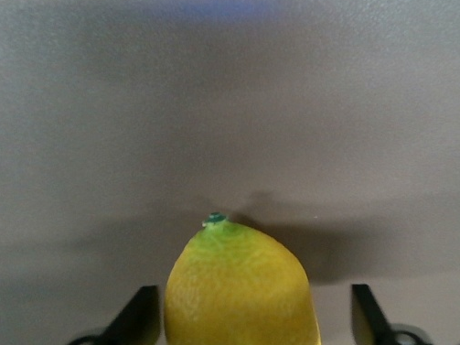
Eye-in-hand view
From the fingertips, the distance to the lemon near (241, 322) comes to 0.043 m.
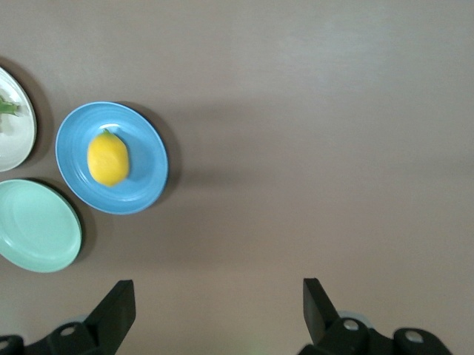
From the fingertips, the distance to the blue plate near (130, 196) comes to 0.407 m.
